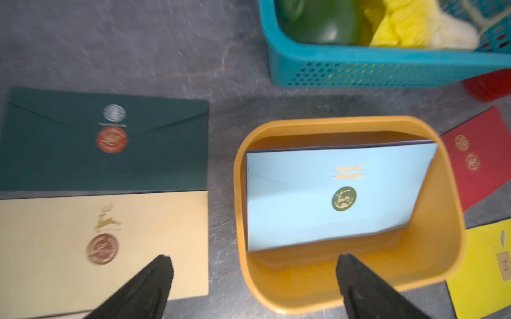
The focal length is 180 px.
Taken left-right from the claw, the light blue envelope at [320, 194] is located 7 centimetres to the right.
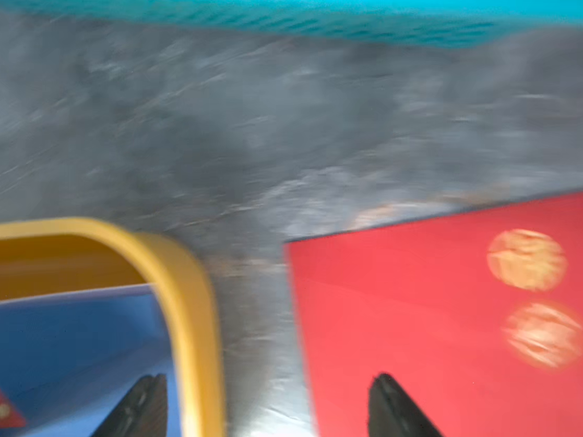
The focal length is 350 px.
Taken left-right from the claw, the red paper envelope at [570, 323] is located 14 centimetres to the right.
